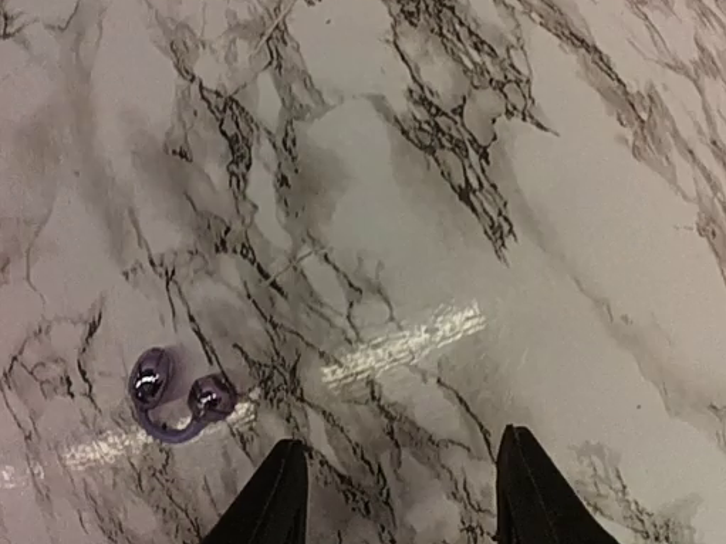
How far ahead of your fingertips is the earbud at (x=213, y=401), counting only the way the gripper faces (centimeters)? Reply in plain English.
Ignoring sideways offset, the earbud at (x=213, y=401) is ahead of the fingertips along the approach axis by 3.4 centimeters.
Is the robot's tool lined up with the earbud at (x=213, y=401), allowing 3.4 centimeters of error?
No
